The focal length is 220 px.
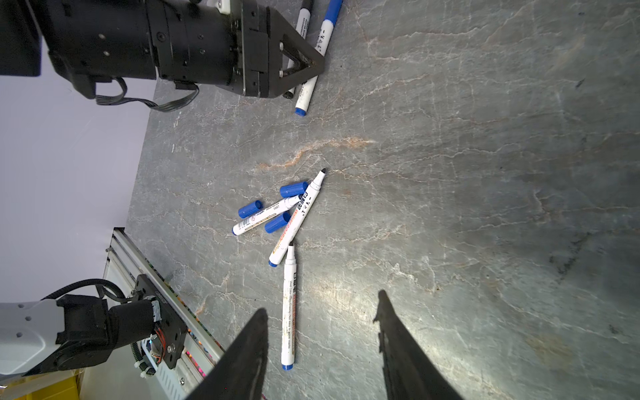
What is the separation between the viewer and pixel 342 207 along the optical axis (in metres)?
0.236

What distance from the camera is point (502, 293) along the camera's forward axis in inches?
6.29

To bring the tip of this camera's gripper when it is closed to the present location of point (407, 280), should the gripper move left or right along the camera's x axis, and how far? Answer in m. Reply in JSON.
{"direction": "right", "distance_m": 0.073}

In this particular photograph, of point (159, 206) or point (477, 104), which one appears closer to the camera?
point (477, 104)

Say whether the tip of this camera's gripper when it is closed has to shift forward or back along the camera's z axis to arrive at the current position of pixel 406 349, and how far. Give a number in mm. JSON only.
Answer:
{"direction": "back", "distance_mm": 25}

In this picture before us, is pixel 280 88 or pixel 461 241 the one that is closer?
pixel 461 241

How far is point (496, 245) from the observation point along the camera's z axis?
164 millimetres

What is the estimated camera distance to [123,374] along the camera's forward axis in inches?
18.55

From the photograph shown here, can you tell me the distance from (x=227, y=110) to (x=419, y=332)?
38.2 centimetres

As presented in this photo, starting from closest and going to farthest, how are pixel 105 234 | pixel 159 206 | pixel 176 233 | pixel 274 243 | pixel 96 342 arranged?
1. pixel 274 243
2. pixel 96 342
3. pixel 176 233
4. pixel 159 206
5. pixel 105 234

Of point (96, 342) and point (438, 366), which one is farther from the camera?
point (96, 342)

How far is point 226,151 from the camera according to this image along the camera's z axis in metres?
0.358

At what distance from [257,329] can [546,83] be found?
0.753ft

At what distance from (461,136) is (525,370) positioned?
0.522ft

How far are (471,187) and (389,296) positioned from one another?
0.110 meters

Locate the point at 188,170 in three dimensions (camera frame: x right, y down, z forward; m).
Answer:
(-0.254, -0.038, 0.419)

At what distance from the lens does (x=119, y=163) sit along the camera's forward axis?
1.811 feet

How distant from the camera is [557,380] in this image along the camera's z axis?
0.463ft

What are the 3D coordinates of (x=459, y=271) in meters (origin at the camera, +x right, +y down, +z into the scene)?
(0.105, 0.058, 0.175)

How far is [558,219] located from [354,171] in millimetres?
154

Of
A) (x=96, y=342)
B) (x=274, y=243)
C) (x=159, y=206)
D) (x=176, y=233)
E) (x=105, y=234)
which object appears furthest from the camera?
(x=105, y=234)

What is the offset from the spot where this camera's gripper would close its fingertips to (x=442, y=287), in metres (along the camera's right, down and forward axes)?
(0.096, 0.021, 0.086)

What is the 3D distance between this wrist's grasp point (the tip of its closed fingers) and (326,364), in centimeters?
17.4

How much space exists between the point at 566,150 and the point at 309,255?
0.737ft

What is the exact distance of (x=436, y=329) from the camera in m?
0.179

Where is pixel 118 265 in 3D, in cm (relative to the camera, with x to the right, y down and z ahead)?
(-50.3, 16.7, 54.9)

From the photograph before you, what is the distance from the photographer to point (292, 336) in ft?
0.802
